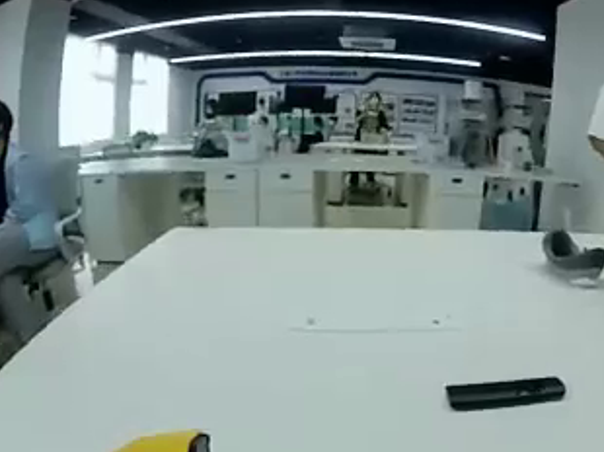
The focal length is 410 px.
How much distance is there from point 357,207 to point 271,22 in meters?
2.878

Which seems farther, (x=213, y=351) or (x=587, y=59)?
(x=587, y=59)

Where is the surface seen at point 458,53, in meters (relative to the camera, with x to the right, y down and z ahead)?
(2.138, -2.551, 5.298)

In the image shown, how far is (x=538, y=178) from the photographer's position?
2639 mm

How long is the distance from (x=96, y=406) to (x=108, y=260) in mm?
3031

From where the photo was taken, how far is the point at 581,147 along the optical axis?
104.27 inches

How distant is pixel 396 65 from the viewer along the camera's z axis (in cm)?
543.6

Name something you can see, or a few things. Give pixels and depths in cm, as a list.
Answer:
- table [289,378]: 50.1 cm

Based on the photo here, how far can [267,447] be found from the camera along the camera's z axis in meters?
0.382

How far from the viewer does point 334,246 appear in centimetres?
104.9

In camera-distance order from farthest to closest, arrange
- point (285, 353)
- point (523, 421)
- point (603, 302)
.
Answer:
point (603, 302) → point (285, 353) → point (523, 421)

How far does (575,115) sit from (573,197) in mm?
707

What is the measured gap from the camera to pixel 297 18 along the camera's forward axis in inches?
199.77

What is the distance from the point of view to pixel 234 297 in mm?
758

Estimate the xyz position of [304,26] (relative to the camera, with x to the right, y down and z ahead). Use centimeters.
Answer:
(-11.1, -272.7, 524.5)

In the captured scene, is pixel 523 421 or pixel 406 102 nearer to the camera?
pixel 523 421

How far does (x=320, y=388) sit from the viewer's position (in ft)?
1.566

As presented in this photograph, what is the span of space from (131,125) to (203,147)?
254.1cm
